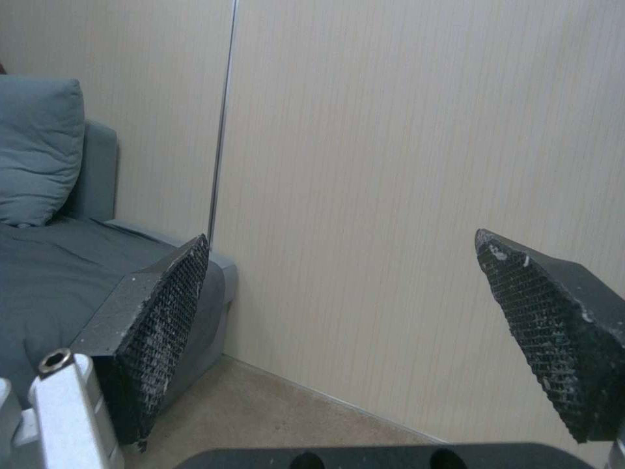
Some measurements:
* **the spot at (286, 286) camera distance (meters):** 1.110
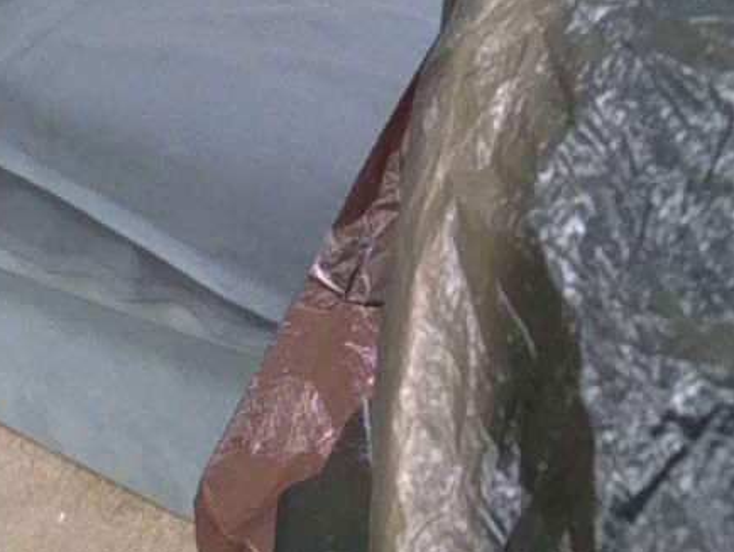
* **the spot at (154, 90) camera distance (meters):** 0.434
